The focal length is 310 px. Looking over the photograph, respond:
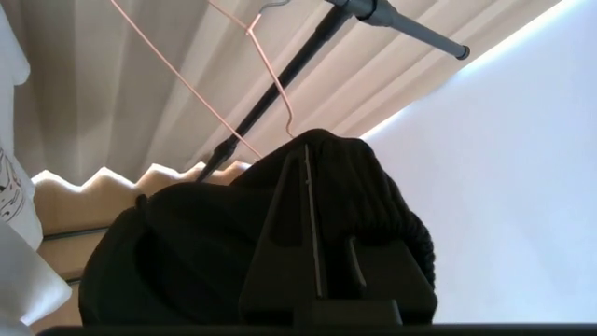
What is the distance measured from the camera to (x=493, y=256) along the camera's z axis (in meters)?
1.119

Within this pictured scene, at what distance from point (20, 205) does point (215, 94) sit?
1.739ft

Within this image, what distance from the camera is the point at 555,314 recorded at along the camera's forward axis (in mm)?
998

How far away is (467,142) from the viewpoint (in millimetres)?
1178

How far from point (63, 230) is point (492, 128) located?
5.246 ft

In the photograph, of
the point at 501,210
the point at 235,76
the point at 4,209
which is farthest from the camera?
the point at 501,210

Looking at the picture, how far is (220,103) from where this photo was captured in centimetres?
94.4

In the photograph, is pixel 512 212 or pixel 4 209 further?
pixel 512 212

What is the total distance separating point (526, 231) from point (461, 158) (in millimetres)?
340

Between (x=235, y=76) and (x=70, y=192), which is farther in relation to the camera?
(x=70, y=192)

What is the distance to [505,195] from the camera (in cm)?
109.3

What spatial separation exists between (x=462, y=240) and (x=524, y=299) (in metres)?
0.270

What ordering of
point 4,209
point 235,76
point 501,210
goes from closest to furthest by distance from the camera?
point 4,209 → point 235,76 → point 501,210

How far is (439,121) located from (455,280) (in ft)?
2.153

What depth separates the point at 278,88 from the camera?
1.472 ft

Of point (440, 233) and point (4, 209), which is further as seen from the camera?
point (440, 233)

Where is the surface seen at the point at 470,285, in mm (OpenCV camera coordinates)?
(687, 463, 1177)

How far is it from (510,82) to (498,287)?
0.755m

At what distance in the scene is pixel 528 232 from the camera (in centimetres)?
104.6

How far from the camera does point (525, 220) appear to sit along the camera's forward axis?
105.2 cm

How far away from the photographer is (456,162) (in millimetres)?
1206

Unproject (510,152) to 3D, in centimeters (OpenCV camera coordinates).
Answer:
(77.5, -5.7, 107.9)

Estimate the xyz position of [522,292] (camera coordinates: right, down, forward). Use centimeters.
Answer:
(80.6, 44.4, 106.0)
